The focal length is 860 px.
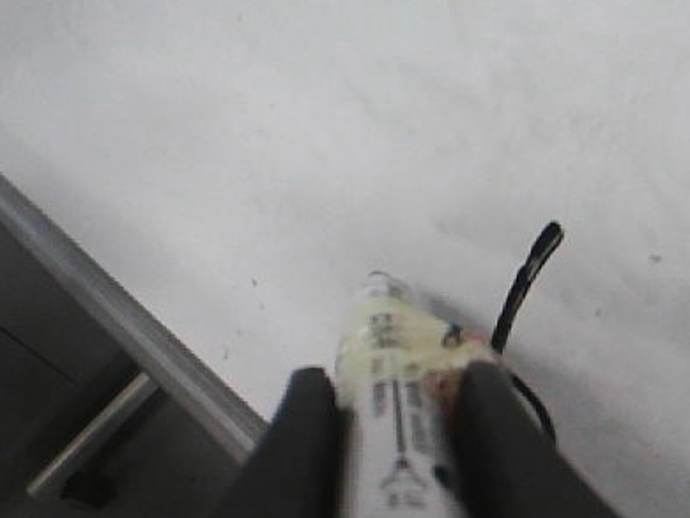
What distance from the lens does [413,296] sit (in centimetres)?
21.0

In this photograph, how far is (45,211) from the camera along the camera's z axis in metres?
0.365

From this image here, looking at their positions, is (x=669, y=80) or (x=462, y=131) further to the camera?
(x=462, y=131)

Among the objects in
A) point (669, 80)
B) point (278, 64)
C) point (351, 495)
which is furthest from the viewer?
point (278, 64)

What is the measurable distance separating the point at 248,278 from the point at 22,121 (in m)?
0.147

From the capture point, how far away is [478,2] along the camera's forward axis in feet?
0.653

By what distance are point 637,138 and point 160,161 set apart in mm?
174

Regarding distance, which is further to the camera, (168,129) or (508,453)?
(168,129)

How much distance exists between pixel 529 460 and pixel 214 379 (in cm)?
22.2

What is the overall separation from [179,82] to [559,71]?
0.140 metres

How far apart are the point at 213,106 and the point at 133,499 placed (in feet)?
3.755

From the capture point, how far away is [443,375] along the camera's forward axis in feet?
0.334

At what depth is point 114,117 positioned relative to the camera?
314 mm

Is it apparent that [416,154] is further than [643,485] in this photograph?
Yes

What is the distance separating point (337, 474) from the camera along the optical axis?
0.092 meters

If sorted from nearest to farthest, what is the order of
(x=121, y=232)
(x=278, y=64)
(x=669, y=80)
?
(x=669, y=80) < (x=278, y=64) < (x=121, y=232)

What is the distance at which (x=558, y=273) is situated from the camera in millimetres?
200

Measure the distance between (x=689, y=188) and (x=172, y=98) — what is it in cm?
17.5

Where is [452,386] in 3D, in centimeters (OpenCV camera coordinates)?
(1.3, 1.6, 10.7)

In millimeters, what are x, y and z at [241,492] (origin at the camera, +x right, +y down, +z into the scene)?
(-10, 22, 85)

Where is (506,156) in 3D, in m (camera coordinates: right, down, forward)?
(0.039, -0.024, 0.203)

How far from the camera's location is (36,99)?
0.351m

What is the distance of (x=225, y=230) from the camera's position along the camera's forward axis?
11.05 inches
